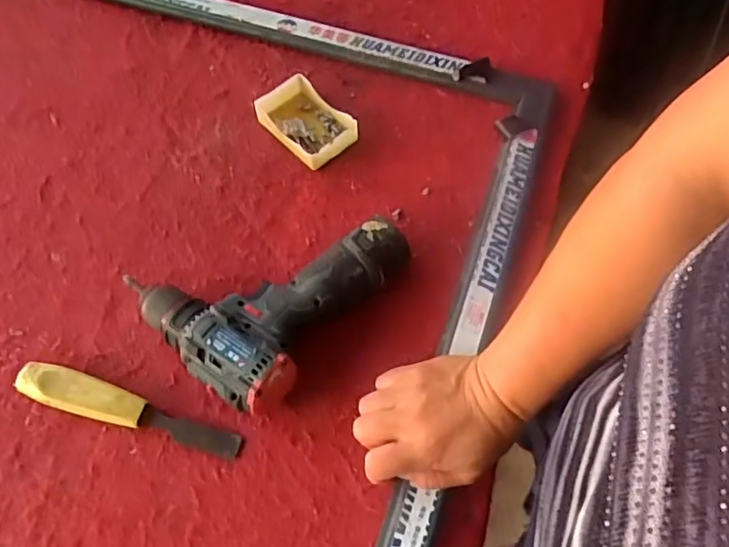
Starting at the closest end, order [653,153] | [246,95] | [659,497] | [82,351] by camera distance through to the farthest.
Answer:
[659,497] < [653,153] < [82,351] < [246,95]

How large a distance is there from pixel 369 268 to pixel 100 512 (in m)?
0.286

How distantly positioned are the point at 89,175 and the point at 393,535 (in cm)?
46.0

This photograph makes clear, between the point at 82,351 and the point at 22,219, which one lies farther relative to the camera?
the point at 22,219

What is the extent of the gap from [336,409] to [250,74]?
40.1 centimetres

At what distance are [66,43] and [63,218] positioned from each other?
26.3 cm

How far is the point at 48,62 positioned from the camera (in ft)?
2.248

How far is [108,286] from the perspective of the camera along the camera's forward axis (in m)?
0.535

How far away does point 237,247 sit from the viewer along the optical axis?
0.551 meters

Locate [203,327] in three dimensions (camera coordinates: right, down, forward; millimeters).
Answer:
(-127, 43, 452)

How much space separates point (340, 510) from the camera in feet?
1.445

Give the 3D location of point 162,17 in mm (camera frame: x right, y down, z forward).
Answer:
(-251, -319, 710)

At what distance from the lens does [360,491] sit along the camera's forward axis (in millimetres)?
444

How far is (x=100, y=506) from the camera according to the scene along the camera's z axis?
443mm

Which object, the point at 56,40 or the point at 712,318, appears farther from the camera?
the point at 56,40

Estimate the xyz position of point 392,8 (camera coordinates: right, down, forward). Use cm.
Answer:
(3.5, -33.5, 72.3)

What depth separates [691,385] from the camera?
0.172 m

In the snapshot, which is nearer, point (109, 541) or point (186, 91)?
point (109, 541)

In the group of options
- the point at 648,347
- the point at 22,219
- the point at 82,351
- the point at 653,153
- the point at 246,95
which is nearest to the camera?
the point at 648,347

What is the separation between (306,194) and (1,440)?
342mm

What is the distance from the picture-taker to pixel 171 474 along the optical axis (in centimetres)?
45.5

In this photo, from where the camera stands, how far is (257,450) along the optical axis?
18.15 inches

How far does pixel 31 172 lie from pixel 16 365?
21.7 centimetres
